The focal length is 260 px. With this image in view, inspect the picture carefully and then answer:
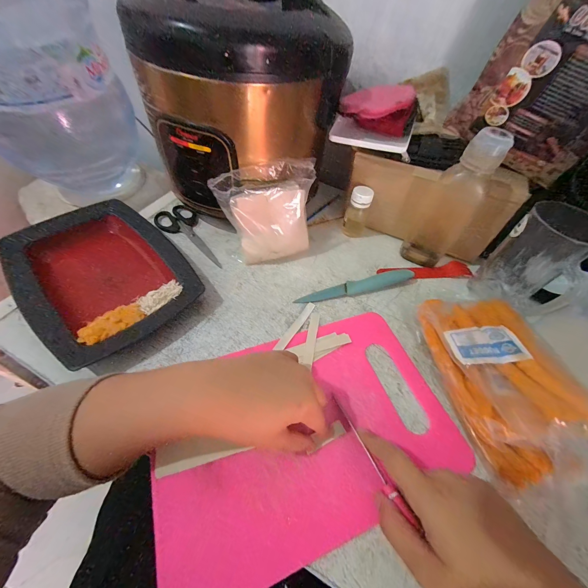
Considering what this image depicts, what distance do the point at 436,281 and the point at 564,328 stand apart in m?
0.149

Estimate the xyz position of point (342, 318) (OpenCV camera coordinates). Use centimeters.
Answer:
(6.4, 3.3, 34.7)

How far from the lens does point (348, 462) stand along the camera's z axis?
0.252 m

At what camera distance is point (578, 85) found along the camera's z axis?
286mm

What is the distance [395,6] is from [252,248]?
0.409 meters

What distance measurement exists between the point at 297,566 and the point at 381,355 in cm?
20.8

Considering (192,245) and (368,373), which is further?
(192,245)

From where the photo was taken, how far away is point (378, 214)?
43.3 cm

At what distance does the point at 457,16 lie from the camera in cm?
35.2

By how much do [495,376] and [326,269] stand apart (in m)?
0.239

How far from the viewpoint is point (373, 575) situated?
8.25 inches

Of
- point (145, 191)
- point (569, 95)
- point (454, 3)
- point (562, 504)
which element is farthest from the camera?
point (145, 191)

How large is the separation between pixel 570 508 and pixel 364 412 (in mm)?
183

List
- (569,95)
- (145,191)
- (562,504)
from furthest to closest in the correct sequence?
(145,191) > (569,95) > (562,504)

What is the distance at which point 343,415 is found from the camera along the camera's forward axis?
0.908 feet

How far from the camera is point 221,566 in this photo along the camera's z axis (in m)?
0.205

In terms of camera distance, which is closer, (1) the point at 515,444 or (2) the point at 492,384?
(1) the point at 515,444

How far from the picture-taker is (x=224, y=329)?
1.072ft

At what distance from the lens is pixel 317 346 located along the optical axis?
317mm

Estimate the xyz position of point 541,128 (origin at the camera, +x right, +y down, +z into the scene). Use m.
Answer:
(0.302, -0.202, 0.322)

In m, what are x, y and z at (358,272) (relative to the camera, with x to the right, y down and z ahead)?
(0.099, -0.033, 0.404)

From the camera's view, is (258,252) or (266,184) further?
(258,252)

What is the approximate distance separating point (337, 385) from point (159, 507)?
192 mm
